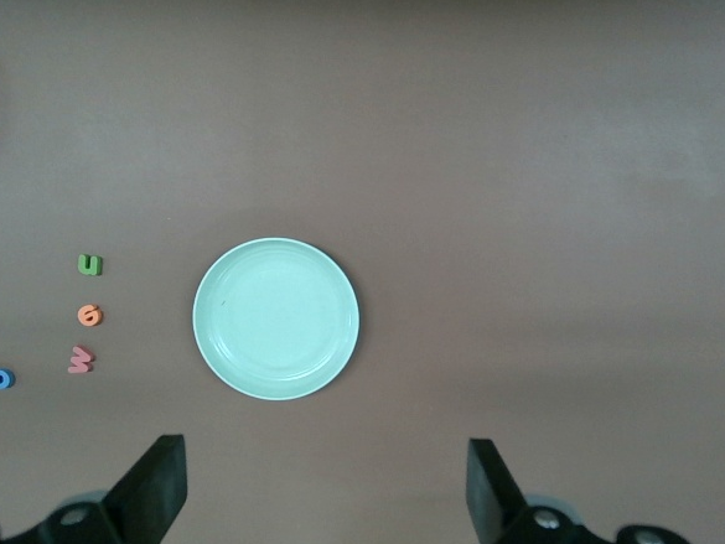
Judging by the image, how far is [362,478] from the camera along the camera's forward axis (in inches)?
24.55

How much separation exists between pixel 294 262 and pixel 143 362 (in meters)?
0.235

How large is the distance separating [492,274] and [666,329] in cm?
23.3

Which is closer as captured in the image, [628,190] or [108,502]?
[108,502]

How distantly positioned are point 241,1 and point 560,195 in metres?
0.442

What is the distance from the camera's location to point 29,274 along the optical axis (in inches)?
23.34

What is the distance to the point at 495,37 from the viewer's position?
560 mm

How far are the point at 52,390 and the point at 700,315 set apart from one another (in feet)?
2.725

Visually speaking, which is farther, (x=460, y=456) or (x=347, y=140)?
(x=460, y=456)

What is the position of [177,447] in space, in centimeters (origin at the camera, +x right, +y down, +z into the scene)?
(-5.6, 5.3, 14.4)

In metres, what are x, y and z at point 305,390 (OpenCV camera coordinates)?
(-0.070, 0.146, 0.589)

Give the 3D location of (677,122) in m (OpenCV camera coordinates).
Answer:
(0.378, -0.180, 0.571)

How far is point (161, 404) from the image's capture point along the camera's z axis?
0.613m

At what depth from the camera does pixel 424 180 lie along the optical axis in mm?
579

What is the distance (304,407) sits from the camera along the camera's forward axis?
61.2cm

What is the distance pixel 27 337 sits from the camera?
602 mm

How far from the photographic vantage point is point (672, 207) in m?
0.583

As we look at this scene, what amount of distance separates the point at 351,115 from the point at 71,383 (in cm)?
49.0

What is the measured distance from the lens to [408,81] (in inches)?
22.27

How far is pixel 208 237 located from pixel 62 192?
0.611 ft

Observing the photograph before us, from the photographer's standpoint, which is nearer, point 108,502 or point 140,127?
point 108,502
